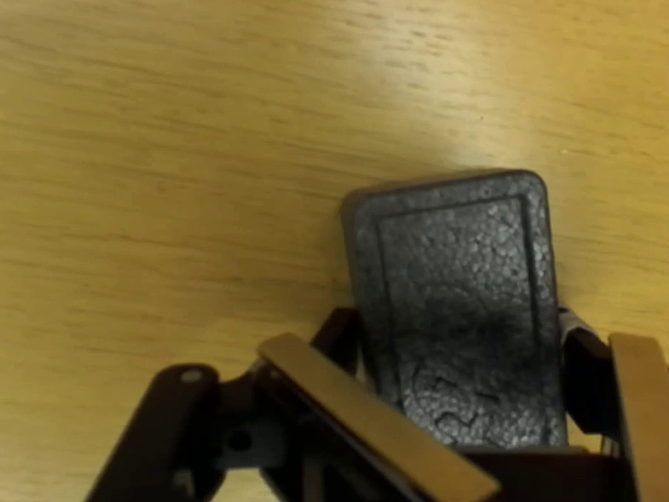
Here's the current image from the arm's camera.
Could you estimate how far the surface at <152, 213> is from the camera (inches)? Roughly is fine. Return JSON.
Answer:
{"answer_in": 6}
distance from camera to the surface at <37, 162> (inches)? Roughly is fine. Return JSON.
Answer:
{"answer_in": 6}
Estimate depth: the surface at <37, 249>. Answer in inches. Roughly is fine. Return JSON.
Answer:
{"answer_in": 6}
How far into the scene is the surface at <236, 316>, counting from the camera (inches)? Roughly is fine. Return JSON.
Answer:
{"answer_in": 6}
